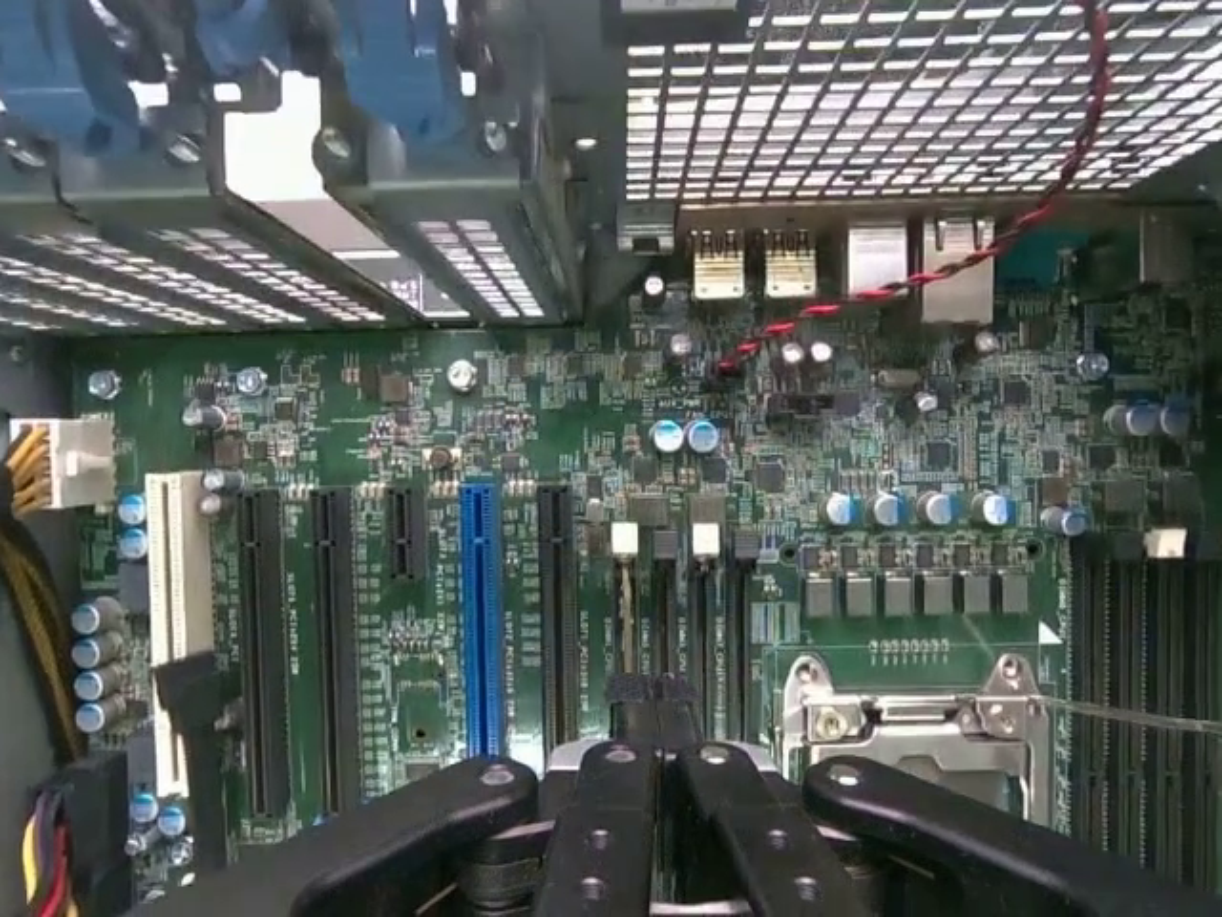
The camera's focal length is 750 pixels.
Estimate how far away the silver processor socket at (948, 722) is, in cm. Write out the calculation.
Actual size ≈ 7.5 cm
Opposite edges: (783, 690), (1049, 743)
Size in the image = √((1049 − 783)² + (743 − 690)²) = 271 px
Depth = focal length × actual size ÷ size in the image = 750 × 7.5 ÷ 271 = 20.8 cm
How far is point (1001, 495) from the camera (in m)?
0.198
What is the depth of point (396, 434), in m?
0.208
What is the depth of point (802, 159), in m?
0.143
